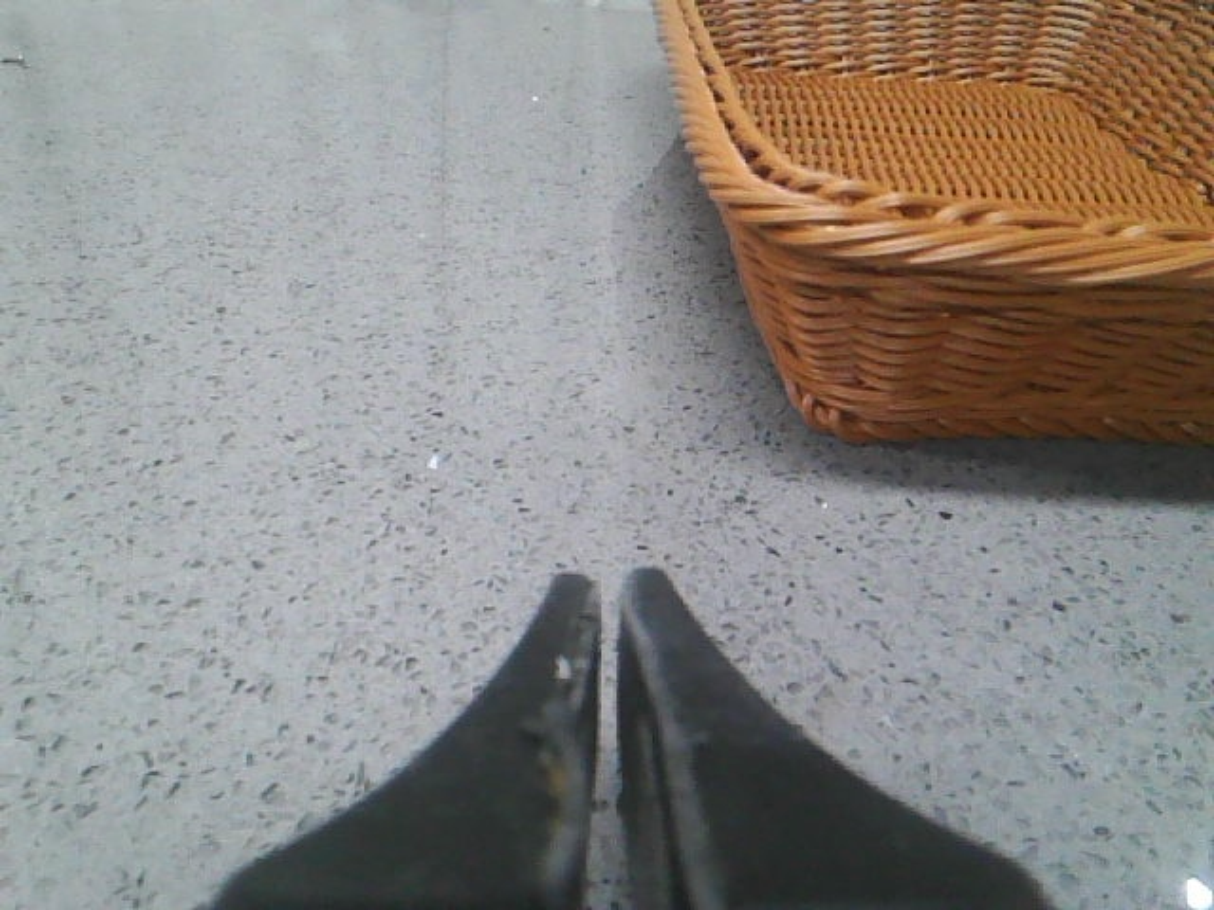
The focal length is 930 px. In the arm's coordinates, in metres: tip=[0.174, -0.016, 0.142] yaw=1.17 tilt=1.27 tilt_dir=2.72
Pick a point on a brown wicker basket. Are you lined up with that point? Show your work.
Brown wicker basket: pixel (958, 285)
Spot straight below the gripper: (576, 845)
Offset right in the picture ≈ 0.063 m
Offset up in the picture ≈ 0.080 m
Picture right, in the arm's axes = (cos(yaw), sin(yaw)) = (cos(1.17), sin(1.17)) = (0.390, 0.921)
Picture up, in the arm's axes = (-sin(yaw), cos(yaw)) = (-0.921, 0.390)
Move = offset right · picture right + offset up · picture up = 0.063 · (0.390, 0.921) + 0.080 · (-0.921, 0.390) = (-0.049, 0.089) m
New position = tip + move = (0.174, -0.016) + (-0.049, 0.089) = (0.125, 0.073) m
Length of the move = √((-0.049)² + 0.089²) = 0.102 m
Lined up (within 0.02 m)? 0.102 ≥ 0.02, so no
